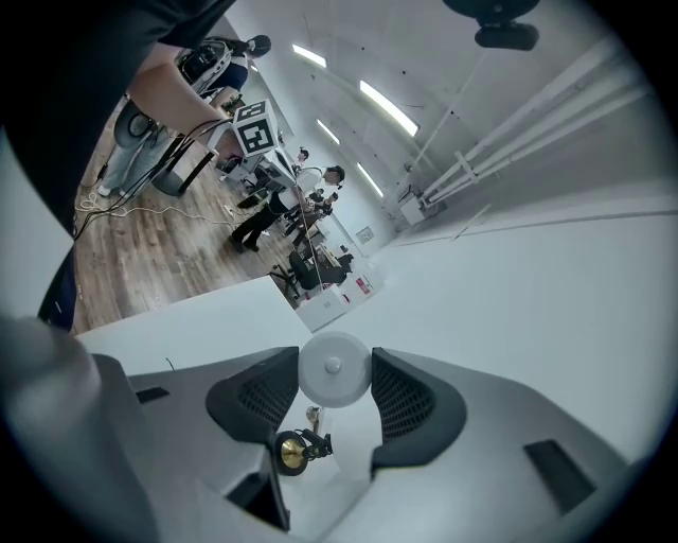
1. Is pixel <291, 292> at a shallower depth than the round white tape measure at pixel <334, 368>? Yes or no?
no
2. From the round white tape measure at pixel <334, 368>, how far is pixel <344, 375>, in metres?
0.008 m
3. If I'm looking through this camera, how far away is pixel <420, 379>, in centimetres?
5.9 cm
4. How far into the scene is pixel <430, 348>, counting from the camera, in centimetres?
50.8 cm
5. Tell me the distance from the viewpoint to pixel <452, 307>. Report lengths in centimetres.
61.4 cm
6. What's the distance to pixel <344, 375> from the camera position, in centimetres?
8.6 cm
